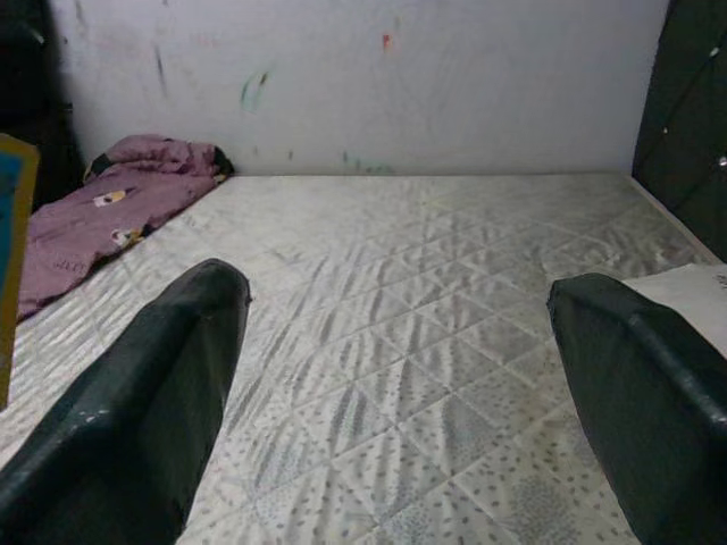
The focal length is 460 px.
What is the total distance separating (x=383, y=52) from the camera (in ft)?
4.322

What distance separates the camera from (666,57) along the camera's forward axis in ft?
3.647

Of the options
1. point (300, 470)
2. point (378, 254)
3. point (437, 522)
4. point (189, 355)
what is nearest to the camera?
point (189, 355)

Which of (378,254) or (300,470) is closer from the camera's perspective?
(300,470)

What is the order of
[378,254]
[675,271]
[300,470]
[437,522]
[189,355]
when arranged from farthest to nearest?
[378,254] → [675,271] → [300,470] → [437,522] → [189,355]

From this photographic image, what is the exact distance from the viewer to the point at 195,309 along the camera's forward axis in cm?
7.5

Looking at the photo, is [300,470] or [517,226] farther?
[517,226]

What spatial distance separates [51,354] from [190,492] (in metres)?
0.876

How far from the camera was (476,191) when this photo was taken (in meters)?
1.290

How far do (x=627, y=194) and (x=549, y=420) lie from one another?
0.832 meters

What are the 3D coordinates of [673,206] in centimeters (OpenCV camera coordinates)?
(70.6, -14.4, 105.9)

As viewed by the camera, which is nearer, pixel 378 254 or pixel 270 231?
pixel 378 254

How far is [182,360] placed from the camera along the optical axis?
0.224ft

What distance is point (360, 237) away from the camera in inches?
42.33

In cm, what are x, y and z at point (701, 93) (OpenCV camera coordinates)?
(69.6, -36.4, 96.0)

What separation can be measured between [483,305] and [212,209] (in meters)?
0.840

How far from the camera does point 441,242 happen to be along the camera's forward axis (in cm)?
103.4

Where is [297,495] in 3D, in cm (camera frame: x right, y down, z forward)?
(-7.6, 25.4, 51.7)

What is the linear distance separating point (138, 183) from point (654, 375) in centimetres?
160.4

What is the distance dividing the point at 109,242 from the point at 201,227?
0.215 metres

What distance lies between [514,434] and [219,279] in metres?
0.566

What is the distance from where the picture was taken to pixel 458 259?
0.962 m

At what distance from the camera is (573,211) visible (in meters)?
1.125
